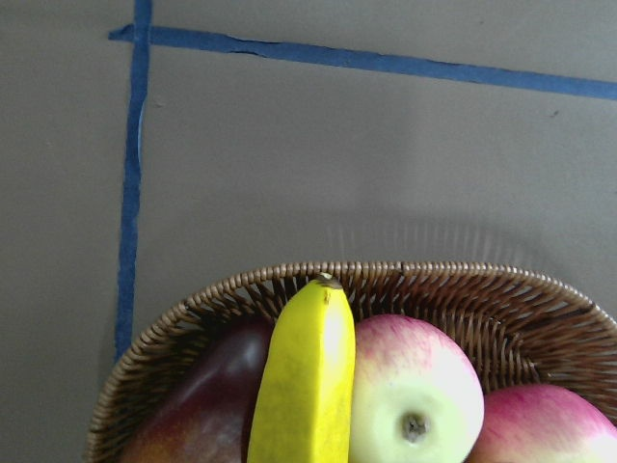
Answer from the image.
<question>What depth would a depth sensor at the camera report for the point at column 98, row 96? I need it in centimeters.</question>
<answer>24.6</answer>
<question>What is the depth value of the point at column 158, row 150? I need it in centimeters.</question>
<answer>25.2</answer>
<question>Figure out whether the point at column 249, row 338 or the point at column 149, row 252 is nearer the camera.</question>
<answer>point at column 249, row 338</answer>
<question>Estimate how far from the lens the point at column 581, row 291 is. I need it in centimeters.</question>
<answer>28.4</answer>
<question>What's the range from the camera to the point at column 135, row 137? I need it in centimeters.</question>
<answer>25.1</answer>
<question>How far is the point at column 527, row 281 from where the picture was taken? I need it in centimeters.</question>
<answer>23.1</answer>
